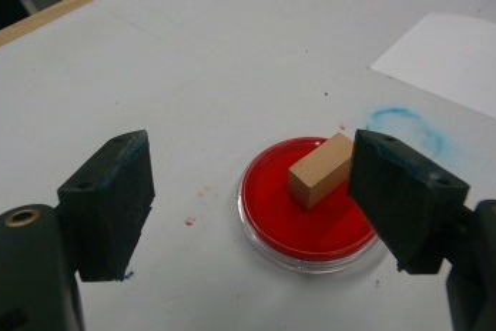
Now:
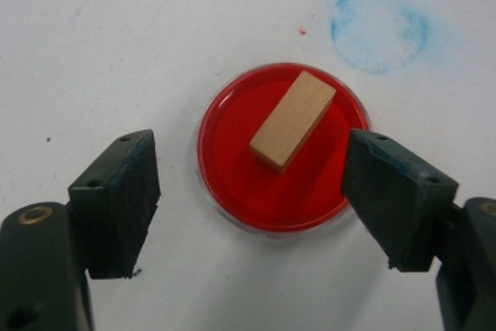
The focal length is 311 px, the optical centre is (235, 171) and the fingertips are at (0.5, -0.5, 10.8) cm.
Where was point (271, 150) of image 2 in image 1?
[304, 176]
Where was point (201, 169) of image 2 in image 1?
[242, 194]
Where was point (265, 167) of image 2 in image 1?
[296, 203]
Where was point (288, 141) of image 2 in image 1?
[319, 172]
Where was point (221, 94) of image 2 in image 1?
[270, 148]
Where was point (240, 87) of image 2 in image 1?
[286, 146]
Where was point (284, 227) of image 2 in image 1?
[306, 252]
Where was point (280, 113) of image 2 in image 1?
[315, 154]
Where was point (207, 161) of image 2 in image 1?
[248, 192]
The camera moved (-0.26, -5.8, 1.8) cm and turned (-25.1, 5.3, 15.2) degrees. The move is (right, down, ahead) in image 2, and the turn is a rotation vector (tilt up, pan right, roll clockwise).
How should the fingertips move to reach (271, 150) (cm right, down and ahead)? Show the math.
Match in image 1: (304, 176)
Lens distortion: small
Without the rotation = (304, 176) rotated by (25.1, -5.3, -15.2) degrees = (259, 17)
Disparity in y = 17 - 150 = -133 px
Pixels from centre = 17 - 171 = -154 px
Depth = (focal length * move down - pixels from centre * move ahead) / disparity = (311 * (-5.8) - (-154) * 1.8) / (-133) = (-1803.8 - (-277.2)) / (-133) = -1526.6 / (-133) = 11.5 cm
Right of the camera = (x - centre x) * depth / focal length = (271 - 235) * 11.5 / 311 = 1.3 cm
Down from the camera = (y - centre y) * depth / focal length = (150 - 171) * 11.5 / 311 = -0.8 cm
Offset = (right, down, depth) - fingertips = (1.3, -0.8, 11.5) - (0.5, -0.5, 10.8) = (0.8, -0.3, 0.7) cm
Between the fingers? maybe
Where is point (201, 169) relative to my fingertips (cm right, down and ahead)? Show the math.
Match in image 1: (242, 194)
Lens distortion: small
Without the rotation = (242, 194) rotated by (25.1, -5.3, -15.2) degrees = (200, 55)
Disparity in y = 55 - 169 = -114 px
Pixels from centre = 55 - 171 = -116 px
Depth = (focal length * move down - pixels from centre * move ahead) / disparity = (311 * (-5.8) - (-116) * 1.8) / (-114) = (-1803.8 - (-208.8)) / (-114) = -1595 / (-114) = 14.0 cm
Right of the camera = (x - centre x) * depth / focal length = (201 - 235) * 14.0 / 311 = -1.5 cm
Down from the camera = (y - centre y) * depth / focal length = (169 - 171) * 14.0 / 311 = -0.1 cm
Offset = (right, down, depth) - fingertips = (-1.5, -0.1, 14.0) - (0.5, -0.5, 10.8) = (-2.0, 0.4, 3.2) cm
Between the fingers? no
